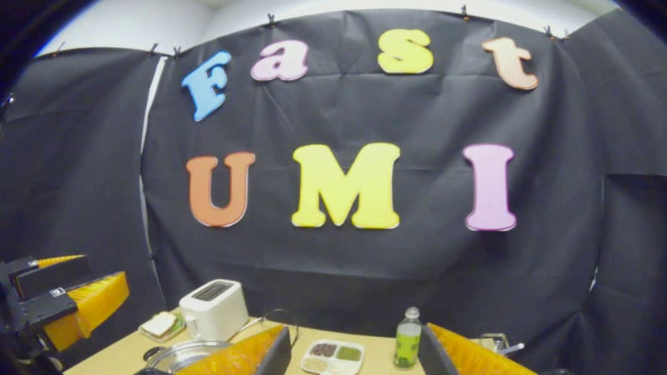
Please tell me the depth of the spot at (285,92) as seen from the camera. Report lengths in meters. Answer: Close to 0.899m.
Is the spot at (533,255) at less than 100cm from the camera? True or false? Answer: true
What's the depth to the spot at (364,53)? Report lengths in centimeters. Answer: That's 87.5cm.
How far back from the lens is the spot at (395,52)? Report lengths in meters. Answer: Depth: 0.843m.
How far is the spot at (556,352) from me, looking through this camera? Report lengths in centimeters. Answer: Somewhere near 52.1cm.
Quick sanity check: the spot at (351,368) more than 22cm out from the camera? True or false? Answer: true
